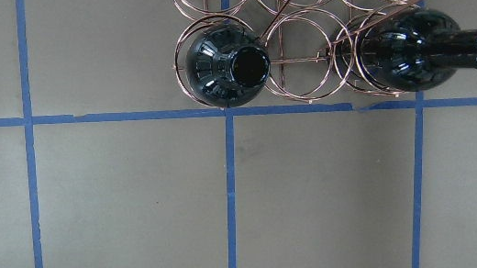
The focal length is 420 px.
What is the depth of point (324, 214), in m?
0.54
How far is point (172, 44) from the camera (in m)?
0.51
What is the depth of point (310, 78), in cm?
52.0
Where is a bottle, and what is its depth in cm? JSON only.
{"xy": [227, 60], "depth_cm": 27.0}
